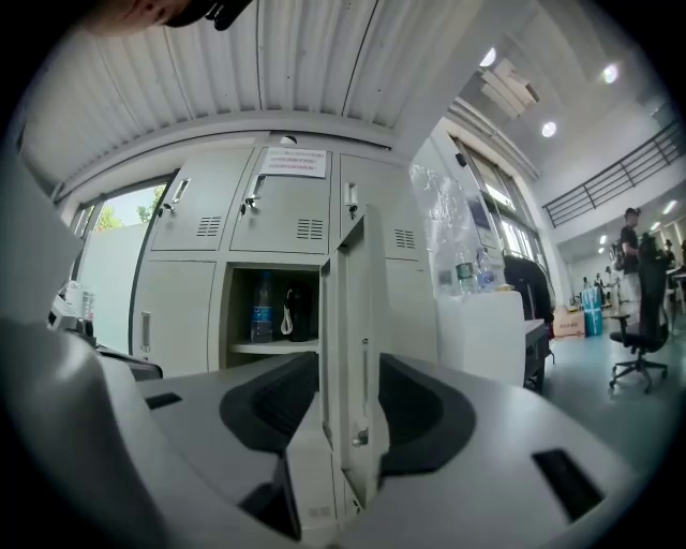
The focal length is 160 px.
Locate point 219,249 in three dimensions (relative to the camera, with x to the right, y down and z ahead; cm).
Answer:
(-33.1, -6.7, 35.7)

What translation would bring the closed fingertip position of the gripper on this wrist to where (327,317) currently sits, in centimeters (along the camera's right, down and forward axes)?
(-3.7, 4.9, 26.9)

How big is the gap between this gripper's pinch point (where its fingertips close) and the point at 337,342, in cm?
14.6

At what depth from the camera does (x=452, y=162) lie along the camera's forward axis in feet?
5.08

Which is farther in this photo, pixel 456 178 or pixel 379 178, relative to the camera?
pixel 456 178

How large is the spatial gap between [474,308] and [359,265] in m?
0.44

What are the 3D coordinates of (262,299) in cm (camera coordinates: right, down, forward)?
(-25.9, 7.7, 46.3)

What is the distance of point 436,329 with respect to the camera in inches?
17.20

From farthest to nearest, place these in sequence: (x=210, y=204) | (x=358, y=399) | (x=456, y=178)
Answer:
(x=456, y=178) > (x=210, y=204) > (x=358, y=399)

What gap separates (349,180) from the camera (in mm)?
502

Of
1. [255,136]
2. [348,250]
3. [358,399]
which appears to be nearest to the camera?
[358,399]

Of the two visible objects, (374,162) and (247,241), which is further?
(374,162)

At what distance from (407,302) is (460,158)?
2350mm

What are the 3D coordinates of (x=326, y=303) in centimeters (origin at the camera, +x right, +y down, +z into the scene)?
(-4.7, 7.1, 38.5)

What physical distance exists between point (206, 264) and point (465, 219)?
1.04m

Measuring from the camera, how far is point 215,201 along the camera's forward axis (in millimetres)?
384

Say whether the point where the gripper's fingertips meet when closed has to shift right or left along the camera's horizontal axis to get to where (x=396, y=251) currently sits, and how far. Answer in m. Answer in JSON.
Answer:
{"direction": "right", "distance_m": 0.156}

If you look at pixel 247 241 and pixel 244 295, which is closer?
pixel 247 241

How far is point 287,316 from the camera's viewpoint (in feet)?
1.54

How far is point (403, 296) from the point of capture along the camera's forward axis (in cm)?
43.5

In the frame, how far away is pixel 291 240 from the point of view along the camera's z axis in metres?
0.41

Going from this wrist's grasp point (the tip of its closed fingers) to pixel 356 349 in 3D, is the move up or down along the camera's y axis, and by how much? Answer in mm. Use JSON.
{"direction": "down", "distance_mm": 41}

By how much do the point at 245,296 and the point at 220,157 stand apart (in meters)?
0.52

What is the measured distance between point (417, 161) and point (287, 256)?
1.70m

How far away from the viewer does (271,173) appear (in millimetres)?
443

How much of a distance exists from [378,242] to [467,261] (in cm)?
55.0

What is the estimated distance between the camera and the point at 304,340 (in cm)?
50.6
